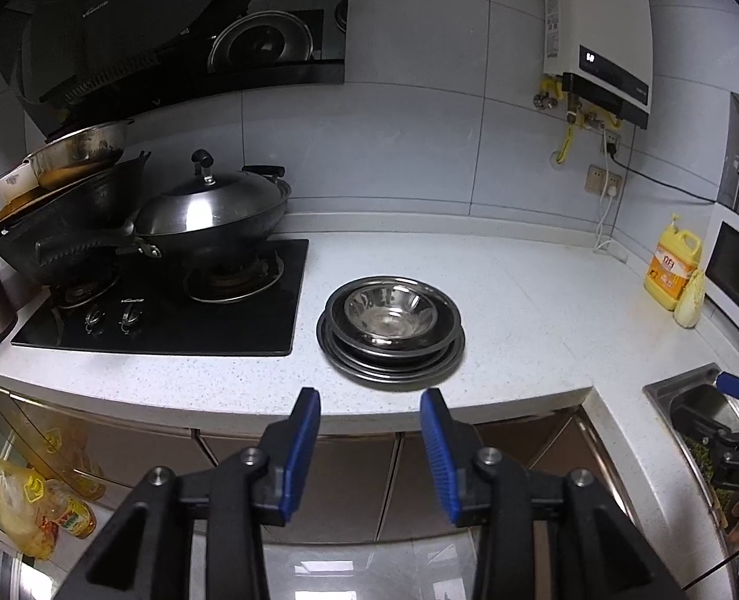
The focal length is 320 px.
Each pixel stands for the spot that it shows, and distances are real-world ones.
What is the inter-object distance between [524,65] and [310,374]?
2.769ft

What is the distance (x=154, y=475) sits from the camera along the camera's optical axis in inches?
2.38

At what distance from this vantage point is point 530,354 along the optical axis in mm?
422

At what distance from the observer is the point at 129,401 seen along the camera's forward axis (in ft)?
1.008

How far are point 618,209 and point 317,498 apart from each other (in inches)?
46.83

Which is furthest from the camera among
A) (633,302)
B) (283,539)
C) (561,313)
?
(283,539)

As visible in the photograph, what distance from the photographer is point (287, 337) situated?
429mm

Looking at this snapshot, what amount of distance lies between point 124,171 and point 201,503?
618mm

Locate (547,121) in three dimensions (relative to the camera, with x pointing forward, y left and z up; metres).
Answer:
(0.652, -0.468, 0.479)

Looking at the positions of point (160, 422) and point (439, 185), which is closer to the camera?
point (160, 422)

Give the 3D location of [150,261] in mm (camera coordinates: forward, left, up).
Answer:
(621, 518, 96)

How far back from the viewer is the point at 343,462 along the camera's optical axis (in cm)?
41.5

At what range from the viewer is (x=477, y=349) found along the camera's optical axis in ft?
1.403

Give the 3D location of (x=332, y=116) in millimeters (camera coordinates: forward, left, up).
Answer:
(634, 83, 415)

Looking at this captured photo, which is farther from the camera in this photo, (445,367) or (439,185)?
(439,185)

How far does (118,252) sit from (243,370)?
640 mm

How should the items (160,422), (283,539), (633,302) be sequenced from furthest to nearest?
(283,539), (633,302), (160,422)

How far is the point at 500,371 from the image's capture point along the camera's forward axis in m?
0.394

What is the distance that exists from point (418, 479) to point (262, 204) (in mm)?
520

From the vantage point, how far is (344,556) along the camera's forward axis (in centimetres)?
73.9

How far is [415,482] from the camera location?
48.5 centimetres

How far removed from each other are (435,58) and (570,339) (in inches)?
25.84

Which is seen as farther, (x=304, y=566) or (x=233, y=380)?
(x=304, y=566)
